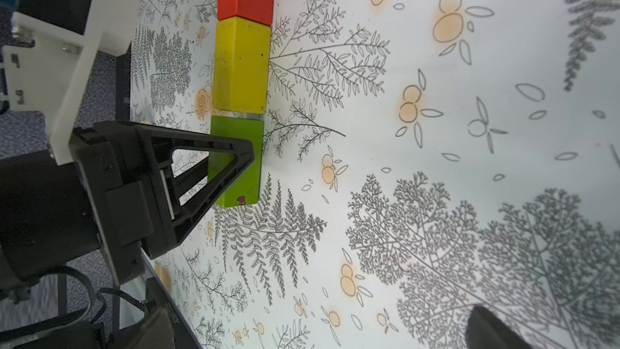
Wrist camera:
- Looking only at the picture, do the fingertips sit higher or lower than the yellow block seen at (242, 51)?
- lower
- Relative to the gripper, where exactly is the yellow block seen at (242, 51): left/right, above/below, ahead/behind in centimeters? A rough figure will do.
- left by 5 cm / up by 5 cm / forward by 15 cm
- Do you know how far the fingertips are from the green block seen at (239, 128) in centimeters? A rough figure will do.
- 15 cm
